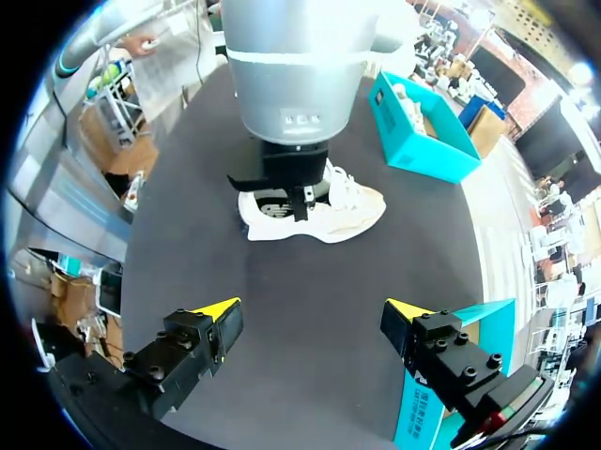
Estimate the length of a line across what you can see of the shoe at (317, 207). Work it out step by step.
Real span ≈ 25.1 cm
Edge pixels: (248, 233), (369, 188)
Span in pixels = √((369 − 248)² + (233 − 188)²) = 129 px
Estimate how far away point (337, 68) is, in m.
0.085
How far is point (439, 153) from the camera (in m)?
0.420
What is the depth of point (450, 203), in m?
0.507
